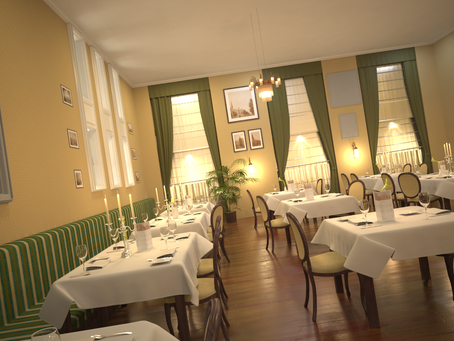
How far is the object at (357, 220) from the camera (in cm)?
382.2
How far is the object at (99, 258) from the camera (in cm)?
376.7
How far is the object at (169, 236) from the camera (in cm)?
456.2
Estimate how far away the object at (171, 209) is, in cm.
662.8
